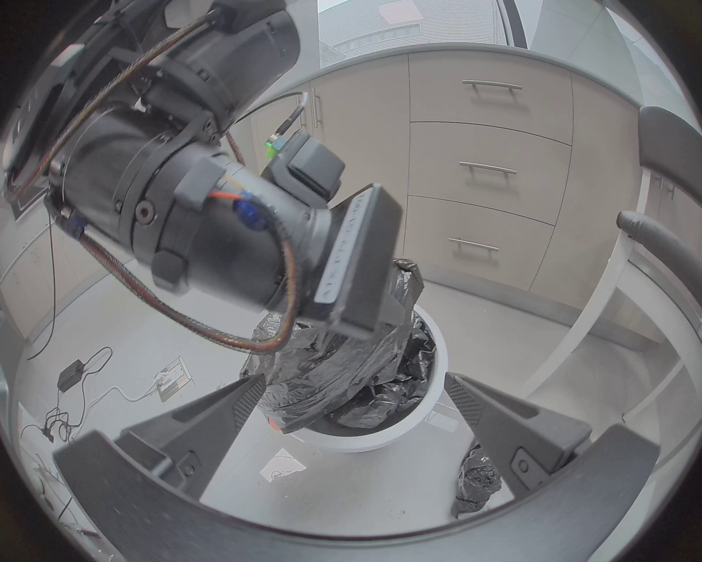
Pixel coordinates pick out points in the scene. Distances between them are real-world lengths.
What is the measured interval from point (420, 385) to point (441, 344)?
0.06m

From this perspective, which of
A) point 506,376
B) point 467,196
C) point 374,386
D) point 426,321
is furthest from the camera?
point 467,196

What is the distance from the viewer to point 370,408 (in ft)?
0.48

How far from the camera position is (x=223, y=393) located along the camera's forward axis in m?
0.06

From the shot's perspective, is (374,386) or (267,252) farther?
(374,386)

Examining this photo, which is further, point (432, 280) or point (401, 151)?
point (432, 280)

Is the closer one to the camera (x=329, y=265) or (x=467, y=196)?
(x=329, y=265)

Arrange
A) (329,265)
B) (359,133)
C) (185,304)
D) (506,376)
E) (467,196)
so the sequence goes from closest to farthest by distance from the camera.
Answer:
(329,265), (506,376), (467,196), (359,133), (185,304)

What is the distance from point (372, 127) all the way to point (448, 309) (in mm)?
647

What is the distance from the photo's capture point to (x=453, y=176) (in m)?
0.46

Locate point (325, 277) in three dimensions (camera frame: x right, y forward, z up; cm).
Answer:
(-0.9, 6.2, 0.2)

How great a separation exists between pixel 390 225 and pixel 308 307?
40mm

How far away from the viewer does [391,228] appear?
6.2 cm

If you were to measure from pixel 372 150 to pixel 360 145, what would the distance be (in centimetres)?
4.8

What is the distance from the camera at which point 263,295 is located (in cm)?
6.8

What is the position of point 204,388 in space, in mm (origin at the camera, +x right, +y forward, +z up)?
(-391, 379, -281)

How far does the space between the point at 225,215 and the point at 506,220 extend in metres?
0.63

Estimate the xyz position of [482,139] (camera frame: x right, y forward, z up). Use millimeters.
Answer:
(340, 359, 371)

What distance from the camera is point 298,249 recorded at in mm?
70

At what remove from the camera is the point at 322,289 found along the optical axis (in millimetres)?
61

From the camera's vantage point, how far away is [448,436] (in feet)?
0.97

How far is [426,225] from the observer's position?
578 mm
